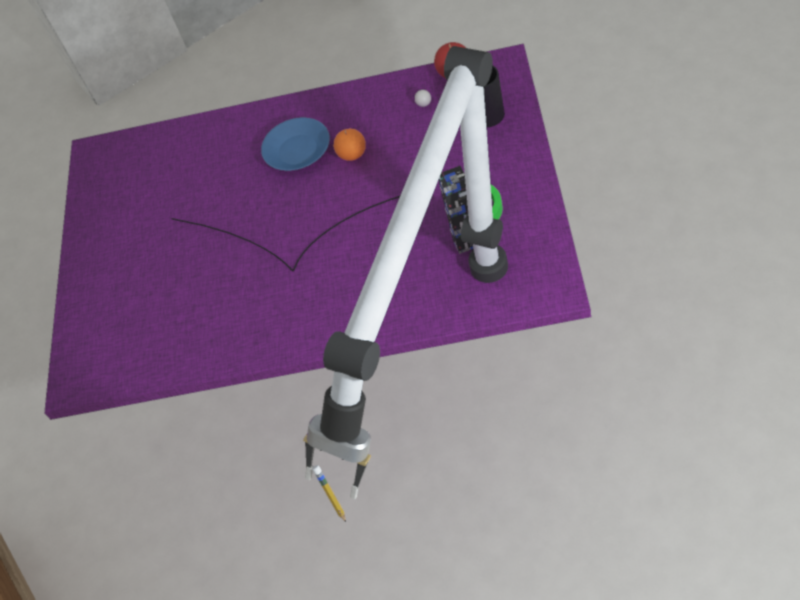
<question>Estimate the camera's range to the point at (100,515). Use m. No need to be exact. Format: JSON</question>
<answer>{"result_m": 2.7}</answer>
<question>Find the depth of the pencil at (329,492). Use m. No need to be exact. Format: JSON</question>
<answer>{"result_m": 1.6}</answer>
<question>Give me the depth of the box at (455,203). Use m. No need to be exact. Format: JSON</question>
<answer>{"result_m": 1.9}</answer>
<question>How far from the camera would you say the plate at (295,144) is? Use m. No need to be exact. Format: JSON</question>
<answer>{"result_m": 2.2}</answer>
<question>What's the 3D distance the point at (463,83) to the box at (455,203)? Use m. No need to be exact. Format: JSON</question>
<answer>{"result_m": 0.3}</answer>
